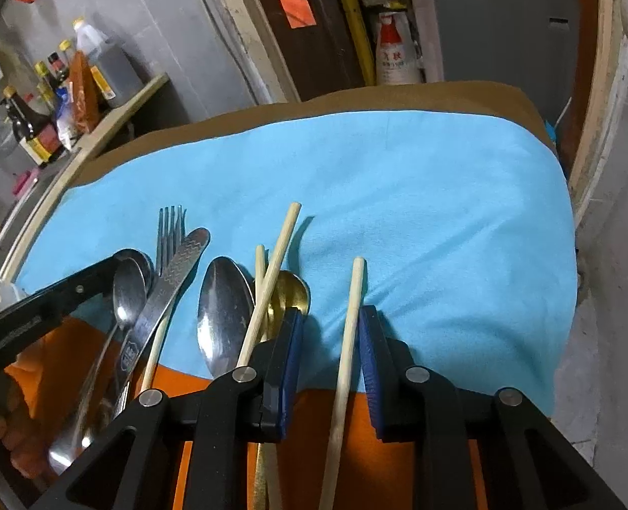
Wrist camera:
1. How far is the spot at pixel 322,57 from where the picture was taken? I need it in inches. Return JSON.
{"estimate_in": 46.6}
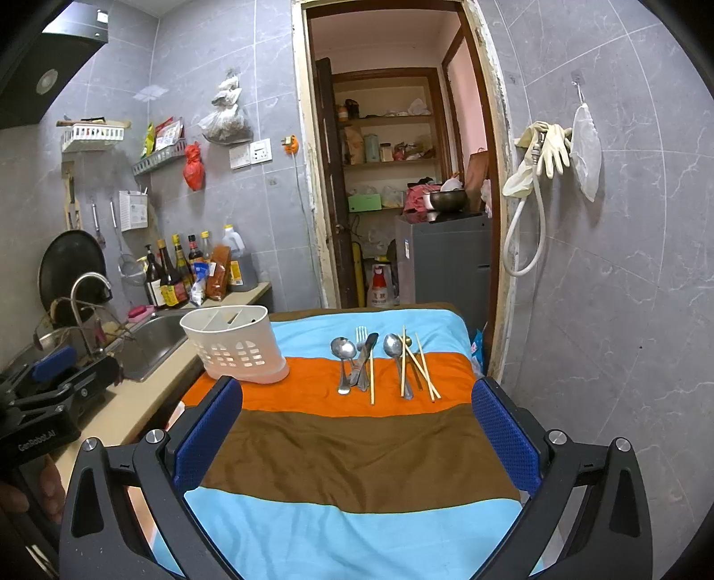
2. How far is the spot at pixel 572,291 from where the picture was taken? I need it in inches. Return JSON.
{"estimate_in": 27.0}
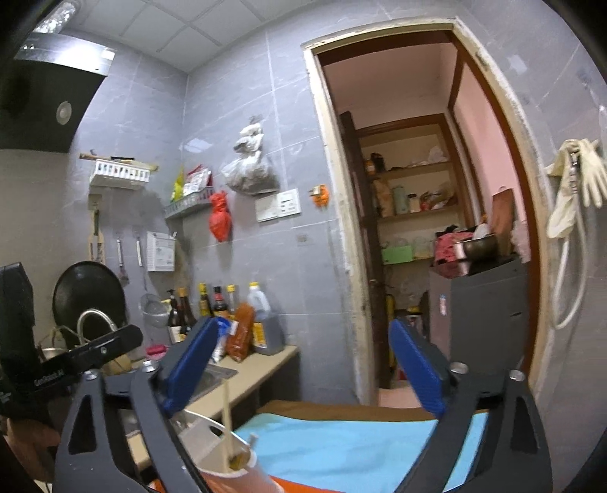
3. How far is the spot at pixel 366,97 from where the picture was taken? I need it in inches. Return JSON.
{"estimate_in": 67.3}
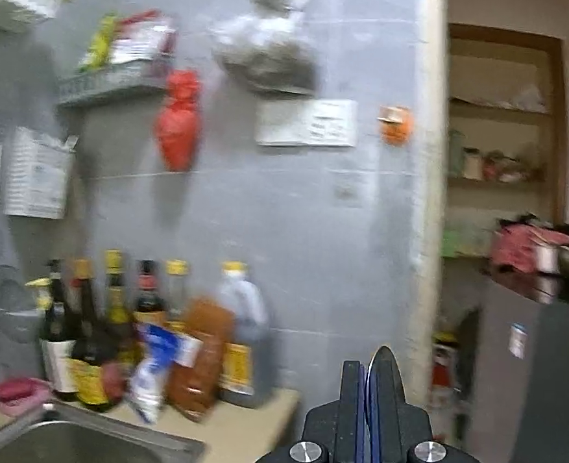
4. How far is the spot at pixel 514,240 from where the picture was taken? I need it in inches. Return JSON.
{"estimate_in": 60.5}
